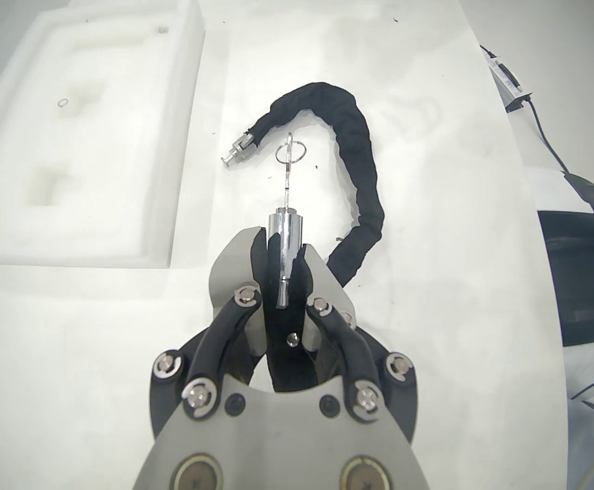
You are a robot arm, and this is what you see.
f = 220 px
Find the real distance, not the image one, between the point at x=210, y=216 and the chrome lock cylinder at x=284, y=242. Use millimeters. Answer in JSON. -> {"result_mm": 118}
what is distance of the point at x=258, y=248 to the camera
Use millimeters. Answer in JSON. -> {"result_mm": 108}
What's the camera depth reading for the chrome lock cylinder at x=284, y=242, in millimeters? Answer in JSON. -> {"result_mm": 112}
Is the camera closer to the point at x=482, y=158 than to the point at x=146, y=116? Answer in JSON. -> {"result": false}
